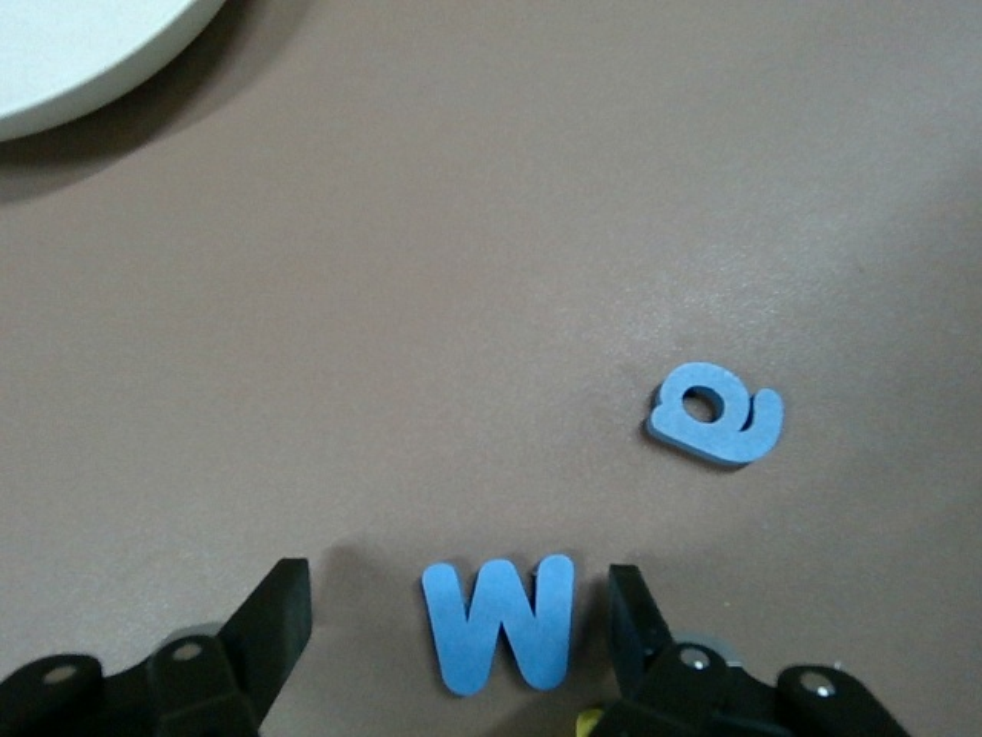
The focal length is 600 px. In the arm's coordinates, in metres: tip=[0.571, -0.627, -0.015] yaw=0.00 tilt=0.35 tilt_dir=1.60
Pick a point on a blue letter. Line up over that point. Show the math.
Blue letter: pixel (465, 637)
Where the gripper would land: (458, 600)
Offset right in the picture ~ 0.003 m
Offset up in the picture ~ -0.008 m
Picture right, in the arm's axes = (cos(yaw), sin(yaw)) = (cos(0.00), sin(0.00)) = (1.000, 0.000)
Picture up, in the arm's axes = (-sin(yaw), cos(yaw)) = (0.000, 1.000)
Move = offset right * picture right + offset up * picture up = 0.003 * (1.000, 0.000) + (-0.008) * (0.000, 1.000) = (0.003, -0.008) m
Target = tip + move = (0.571, -0.627) + (0.003, -0.008) = (0.574, -0.635) m
Distance to move = sqrt(0.003**2 + (-0.008)**2) = 0.009 m
Lined up before moving (within 0.02 m)? 0.009 < 0.02, so yes
